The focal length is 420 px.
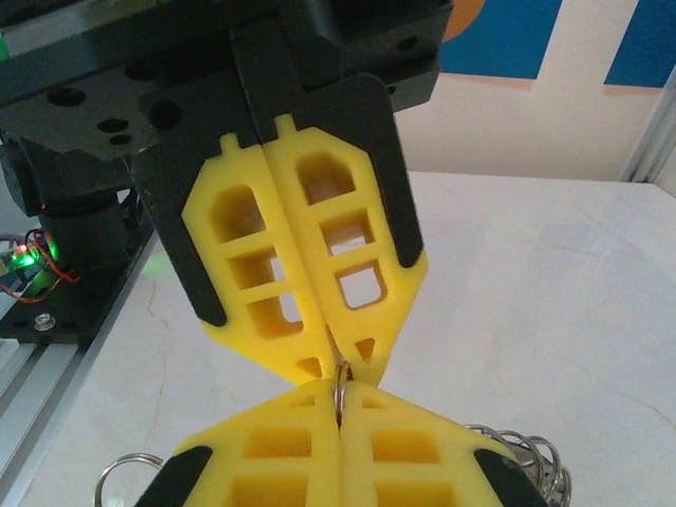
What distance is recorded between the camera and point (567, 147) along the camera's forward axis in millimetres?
687

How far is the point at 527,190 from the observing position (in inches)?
23.51

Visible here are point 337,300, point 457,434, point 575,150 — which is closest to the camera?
point 457,434

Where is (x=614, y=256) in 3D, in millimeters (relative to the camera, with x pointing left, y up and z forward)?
(-317, -3, 468)

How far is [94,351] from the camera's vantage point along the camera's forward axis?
309mm

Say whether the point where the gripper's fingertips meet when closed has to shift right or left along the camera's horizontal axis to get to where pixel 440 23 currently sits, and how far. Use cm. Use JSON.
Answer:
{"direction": "right", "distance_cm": 2.4}

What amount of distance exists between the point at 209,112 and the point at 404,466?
0.071 m

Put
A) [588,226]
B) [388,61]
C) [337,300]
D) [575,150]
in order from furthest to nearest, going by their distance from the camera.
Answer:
[575,150]
[588,226]
[388,61]
[337,300]

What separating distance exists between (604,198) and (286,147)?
2.148ft

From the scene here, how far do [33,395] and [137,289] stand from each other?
0.371 feet

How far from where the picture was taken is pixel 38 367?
29.4cm

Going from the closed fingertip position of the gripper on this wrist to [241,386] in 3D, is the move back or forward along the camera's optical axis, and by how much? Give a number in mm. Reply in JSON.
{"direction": "forward", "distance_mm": 197}

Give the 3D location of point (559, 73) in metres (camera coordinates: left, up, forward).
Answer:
(-0.335, 0.270, 0.617)

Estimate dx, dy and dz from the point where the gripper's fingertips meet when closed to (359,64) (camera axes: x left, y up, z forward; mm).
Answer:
(-5, 83, 14)

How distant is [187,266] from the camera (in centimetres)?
8.7

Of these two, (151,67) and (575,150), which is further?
(575,150)

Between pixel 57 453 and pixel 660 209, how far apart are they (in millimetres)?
731

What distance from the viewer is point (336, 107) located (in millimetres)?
80

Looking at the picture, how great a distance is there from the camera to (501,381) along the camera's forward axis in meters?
0.311

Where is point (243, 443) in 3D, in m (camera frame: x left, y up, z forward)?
(0.015, -0.030, 0.066)

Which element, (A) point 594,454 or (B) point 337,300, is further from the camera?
(A) point 594,454

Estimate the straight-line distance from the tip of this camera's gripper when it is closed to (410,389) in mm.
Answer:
222

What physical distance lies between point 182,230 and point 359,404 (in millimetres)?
50

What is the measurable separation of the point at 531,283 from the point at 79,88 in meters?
0.422

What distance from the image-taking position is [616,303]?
398 millimetres

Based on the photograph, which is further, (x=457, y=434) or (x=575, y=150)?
(x=575, y=150)

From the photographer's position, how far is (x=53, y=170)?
0.947 ft
